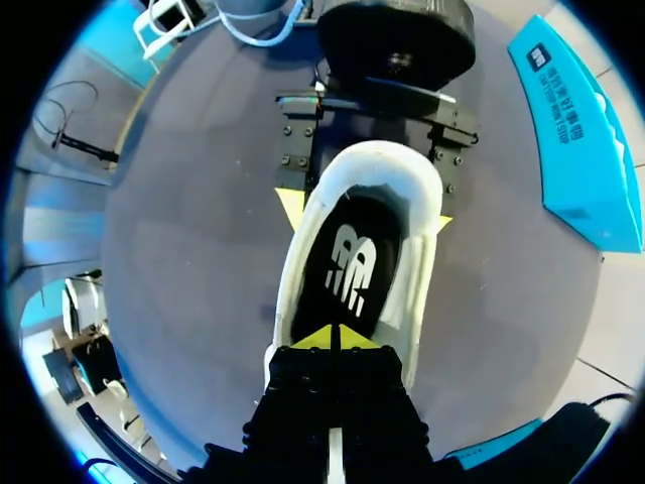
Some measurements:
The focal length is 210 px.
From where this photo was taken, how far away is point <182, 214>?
roughly 184 mm
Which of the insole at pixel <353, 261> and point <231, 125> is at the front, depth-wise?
the insole at pixel <353, 261>
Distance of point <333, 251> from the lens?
roughly 137 mm
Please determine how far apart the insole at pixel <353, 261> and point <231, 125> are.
roughly 192 mm
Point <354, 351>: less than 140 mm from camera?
yes
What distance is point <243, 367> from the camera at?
roughly 188 mm
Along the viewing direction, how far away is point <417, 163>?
roughly 63 mm
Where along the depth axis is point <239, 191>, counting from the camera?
roughly 182 mm
